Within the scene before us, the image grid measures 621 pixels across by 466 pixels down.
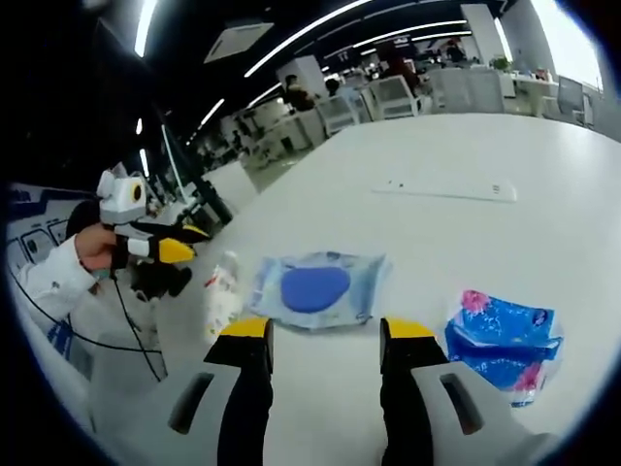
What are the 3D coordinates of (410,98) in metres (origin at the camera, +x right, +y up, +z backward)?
(1.036, 1.488, -1.873)

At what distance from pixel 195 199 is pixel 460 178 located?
2.217 ft

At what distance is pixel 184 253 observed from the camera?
20.0 centimetres

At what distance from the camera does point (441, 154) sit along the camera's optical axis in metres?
0.428

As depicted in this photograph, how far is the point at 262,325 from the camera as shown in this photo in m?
0.093

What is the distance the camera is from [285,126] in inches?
159.99

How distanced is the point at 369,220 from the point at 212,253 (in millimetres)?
449

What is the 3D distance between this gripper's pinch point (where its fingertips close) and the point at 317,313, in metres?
0.133

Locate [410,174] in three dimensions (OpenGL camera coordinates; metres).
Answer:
(0.200, 0.118, -0.418)

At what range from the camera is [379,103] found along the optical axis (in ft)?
6.920

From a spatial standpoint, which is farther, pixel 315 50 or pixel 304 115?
pixel 315 50

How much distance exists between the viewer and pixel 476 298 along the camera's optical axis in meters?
0.163

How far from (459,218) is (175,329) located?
608 mm

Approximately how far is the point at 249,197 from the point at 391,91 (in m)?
2.033

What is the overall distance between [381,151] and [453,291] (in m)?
0.487

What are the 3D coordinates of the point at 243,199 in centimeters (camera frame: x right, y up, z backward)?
(-82.2, 28.9, -203.5)

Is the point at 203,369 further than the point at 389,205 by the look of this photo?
No

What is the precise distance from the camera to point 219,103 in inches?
166.10

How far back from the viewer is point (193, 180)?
0.613 meters

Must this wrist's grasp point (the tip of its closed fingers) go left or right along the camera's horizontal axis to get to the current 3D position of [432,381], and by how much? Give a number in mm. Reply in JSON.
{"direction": "right", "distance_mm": 24}

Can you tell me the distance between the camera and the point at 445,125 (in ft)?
1.845

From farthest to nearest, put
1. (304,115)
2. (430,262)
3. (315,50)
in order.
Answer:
1. (315,50)
2. (304,115)
3. (430,262)

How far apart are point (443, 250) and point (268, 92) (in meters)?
5.776

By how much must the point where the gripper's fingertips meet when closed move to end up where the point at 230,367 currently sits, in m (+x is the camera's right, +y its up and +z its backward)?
(-0.044, 0.006, 0.073)

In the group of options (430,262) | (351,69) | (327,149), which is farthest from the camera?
(351,69)

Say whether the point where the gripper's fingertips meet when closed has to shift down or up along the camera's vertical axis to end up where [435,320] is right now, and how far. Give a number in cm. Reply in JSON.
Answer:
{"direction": "down", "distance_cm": 4.6}

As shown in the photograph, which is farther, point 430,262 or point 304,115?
point 304,115
